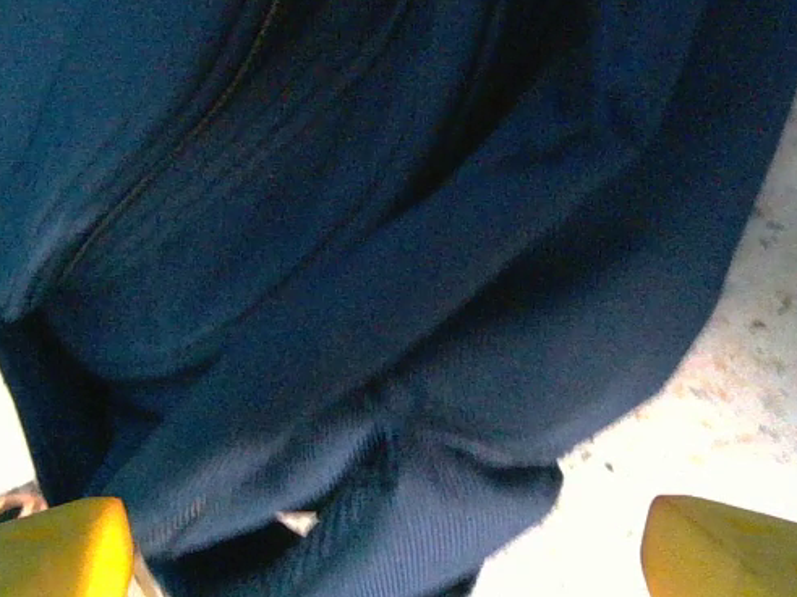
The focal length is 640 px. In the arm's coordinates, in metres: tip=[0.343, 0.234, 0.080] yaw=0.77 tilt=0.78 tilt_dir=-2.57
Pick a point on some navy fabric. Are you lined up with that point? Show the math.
Navy fabric: pixel (426, 237)
Spot straight below the gripper: (470, 472)
Gap right in the picture ≈ -0.011 m
Gap up in the picture ≈ 0.039 m
Picture right, in the arm's axes = (cos(yaw), sin(yaw)) = (cos(0.77), sin(0.77)) = (0.718, 0.696)
Picture up, in the arm's axes = (-sin(yaw), cos(yaw)) = (-0.696, 0.718)
Move = gap right × picture right + gap up × picture up = -0.011 × (0.718, 0.696) + 0.039 × (-0.696, 0.718) = (-0.035, 0.020) m
New position = tip + move = (0.343, 0.234) + (-0.035, 0.020) = (0.308, 0.254) m
Length of the move = √((-0.035)² + 0.020²) = 0.040 m
Lined up (within 0.02 m)? 0.040 ≥ 0.02, so no
